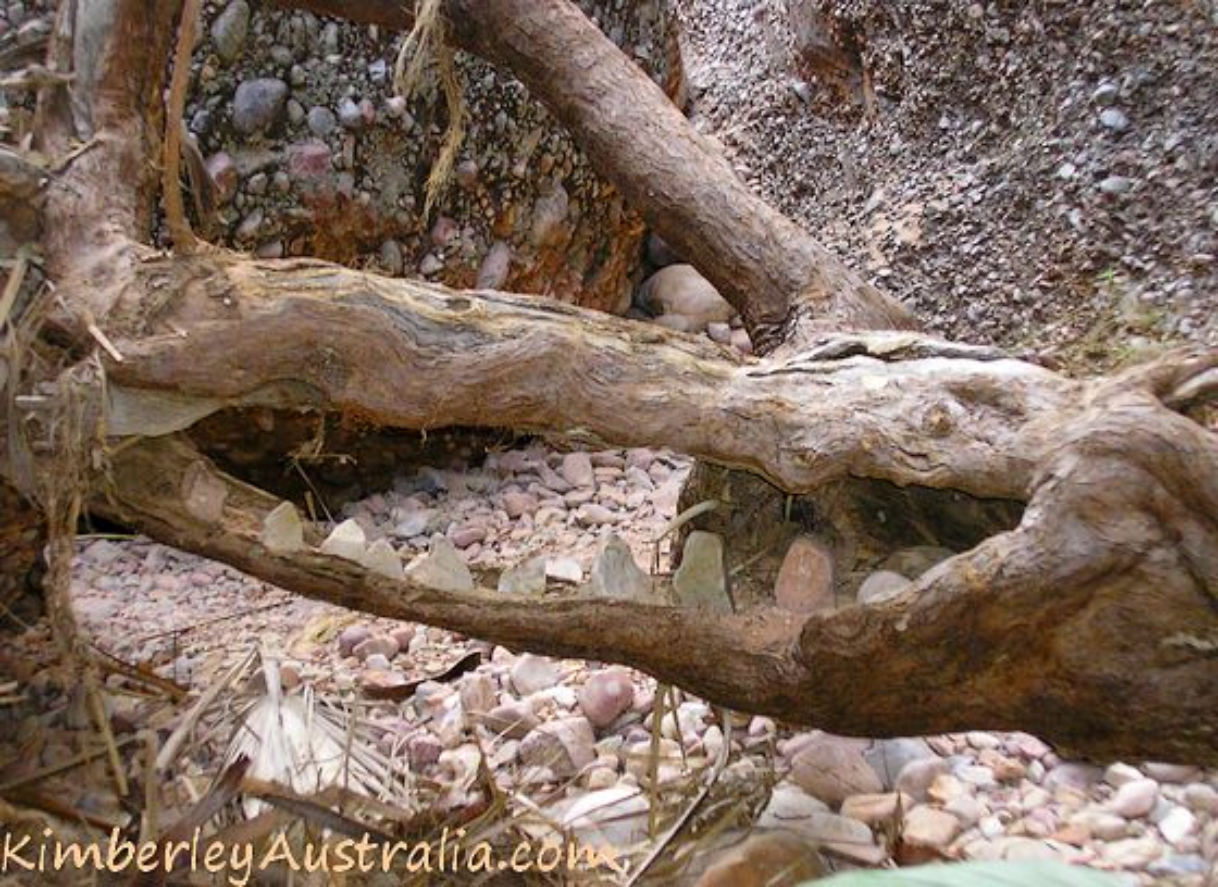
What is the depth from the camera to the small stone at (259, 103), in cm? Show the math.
Edges: (254, 78), (254, 135)
True size across the line of sight ≈ 9.7 cm
Size in pixels = 135 − 78 = 57 px
Focal length ≈ 1470 px
Distance from the camera = focal length × true size / size in pixels = 1470 × 9.7 / 57 = 250.2 cm
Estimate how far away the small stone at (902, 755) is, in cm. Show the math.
Edges: (877, 775), (925, 741)
True size across the line of sight ≈ 6.8 cm
Size in pixels = √((925 − 877)² + (775 − 741)²) = 59 px
Distance from the camera = focal length × true size / size in pixels = 1470 × 6.8 / 59 = 169.4 cm
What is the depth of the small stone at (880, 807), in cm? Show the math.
Edges: (838, 812), (911, 804)
True size across the line of sight ≈ 8.1 cm
Size in pixels = √((911 − 838)² + (812 − 804)²) = 73 px
Distance from the camera = focal length × true size / size in pixels = 1470 × 8.1 / 73 = 163.1 cm
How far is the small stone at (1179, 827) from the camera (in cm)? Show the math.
Edges: (1191, 811), (1163, 838)
True size across the line of sight ≈ 4.0 cm
Size in pixels = √((1191 − 1163)² + (838 − 811)²) = 39 px
Distance from the camera = focal length × true size / size in pixels = 1470 × 4.0 / 39 = 150.8 cm
